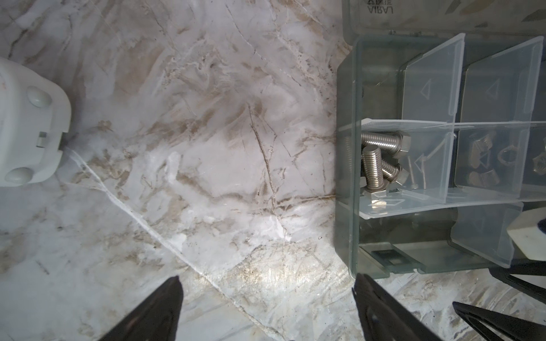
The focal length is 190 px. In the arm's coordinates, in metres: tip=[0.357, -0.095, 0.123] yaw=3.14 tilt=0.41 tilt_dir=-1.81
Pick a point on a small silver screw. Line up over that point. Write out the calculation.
Small silver screw: at (376, 185)
Where the gripper would land: (257, 221)
Gap right in the image ~ 0.119 m
Gap up in the image ~ 0.038 m
Image right, in the arm's axes = (cos(yaw), sin(yaw)) = (cos(3.14), sin(3.14)) = (-1.000, 0.002)
Image up, in the arm's axes = (-sin(yaw), cos(yaw)) = (-0.002, -1.000)
Move = gap right * image right + gap up * image up = 0.119 * (-1.000, 0.002) + 0.038 * (-0.002, -1.000) = (-0.119, -0.038) m
Target = tip + move = (0.357, -0.095) + (-0.119, -0.038) = (0.238, -0.133) m
Length of the move = sqrt((-0.119)**2 + (-0.038)**2) = 0.125 m
Lined up before moving (within 0.02 m)? 0.125 >= 0.02, so no
